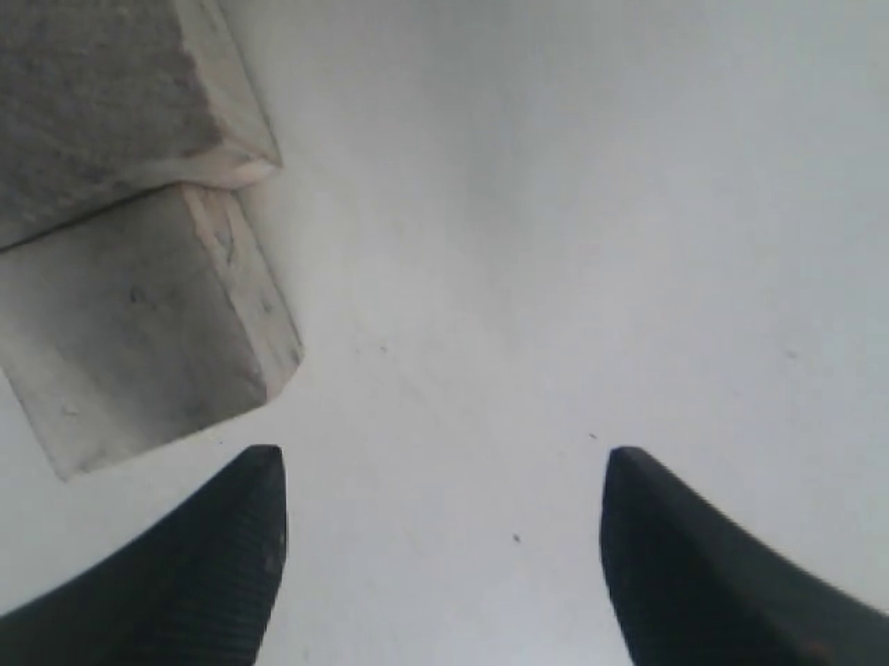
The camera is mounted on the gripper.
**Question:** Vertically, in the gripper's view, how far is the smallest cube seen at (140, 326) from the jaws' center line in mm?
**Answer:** 32 mm up

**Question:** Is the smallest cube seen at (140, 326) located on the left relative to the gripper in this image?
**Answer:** yes

